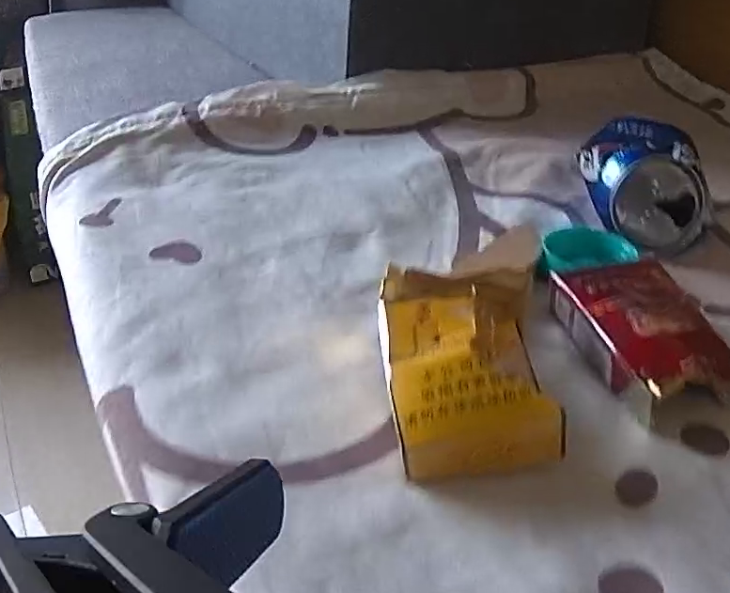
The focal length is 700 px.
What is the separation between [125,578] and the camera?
0.083 m

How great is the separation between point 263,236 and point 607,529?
23.1 centimetres

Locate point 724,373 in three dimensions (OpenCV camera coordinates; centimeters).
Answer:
(13.8, 3.0, 24.5)

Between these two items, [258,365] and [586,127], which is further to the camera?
[586,127]

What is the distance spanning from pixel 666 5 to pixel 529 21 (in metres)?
0.187

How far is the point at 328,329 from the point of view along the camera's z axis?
0.985ft

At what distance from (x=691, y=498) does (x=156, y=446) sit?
0.189 meters

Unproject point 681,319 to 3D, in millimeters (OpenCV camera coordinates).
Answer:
(129, 9, 266)

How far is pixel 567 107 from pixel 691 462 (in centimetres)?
41.2

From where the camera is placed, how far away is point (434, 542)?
0.205m

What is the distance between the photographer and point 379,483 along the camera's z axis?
22.6cm

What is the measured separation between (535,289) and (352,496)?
15.4 centimetres

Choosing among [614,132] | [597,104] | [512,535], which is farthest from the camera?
[597,104]

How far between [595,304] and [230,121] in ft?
0.967

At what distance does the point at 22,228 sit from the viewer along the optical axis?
1.279m

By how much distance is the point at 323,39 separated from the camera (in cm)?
54.9

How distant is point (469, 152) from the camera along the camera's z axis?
0.470 m

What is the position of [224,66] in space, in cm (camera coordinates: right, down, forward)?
(-15.5, -23.8, 70.0)

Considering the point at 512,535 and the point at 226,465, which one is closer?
the point at 512,535

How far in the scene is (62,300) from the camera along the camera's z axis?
131.6 cm

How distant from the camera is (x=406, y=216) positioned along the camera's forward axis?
0.390 metres

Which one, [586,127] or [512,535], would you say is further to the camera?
[586,127]

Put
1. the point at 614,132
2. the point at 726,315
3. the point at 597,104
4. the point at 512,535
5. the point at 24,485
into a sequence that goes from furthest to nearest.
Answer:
the point at 24,485 > the point at 597,104 > the point at 614,132 > the point at 726,315 > the point at 512,535
